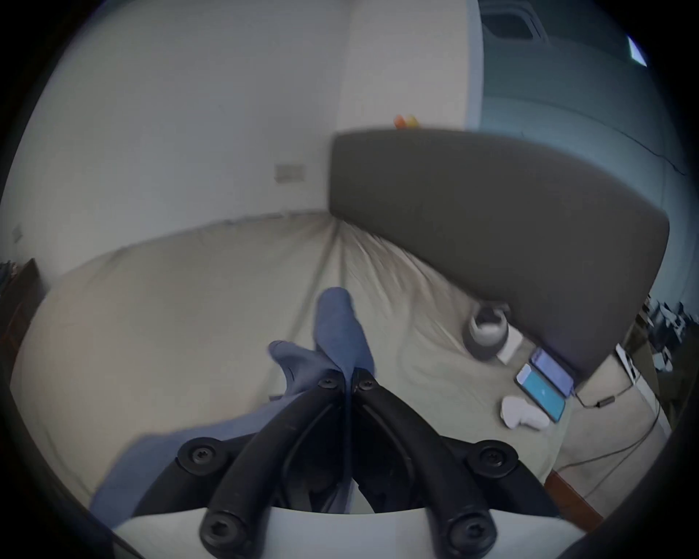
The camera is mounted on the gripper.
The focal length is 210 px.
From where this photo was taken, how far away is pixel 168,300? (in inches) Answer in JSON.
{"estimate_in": 17.1}
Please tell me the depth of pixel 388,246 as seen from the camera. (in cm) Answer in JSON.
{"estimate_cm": 82.1}
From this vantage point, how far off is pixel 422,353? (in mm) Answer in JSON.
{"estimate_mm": 385}
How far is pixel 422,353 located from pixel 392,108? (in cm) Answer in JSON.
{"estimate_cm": 93.5}
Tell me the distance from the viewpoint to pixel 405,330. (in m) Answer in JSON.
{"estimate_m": 0.441}
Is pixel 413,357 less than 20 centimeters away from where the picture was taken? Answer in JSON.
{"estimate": false}
